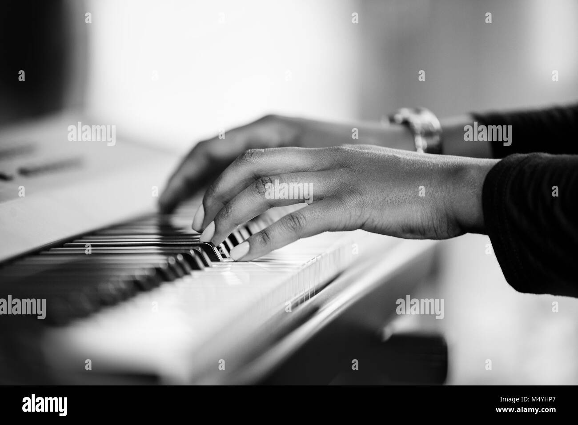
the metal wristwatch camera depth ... 58.6 cm
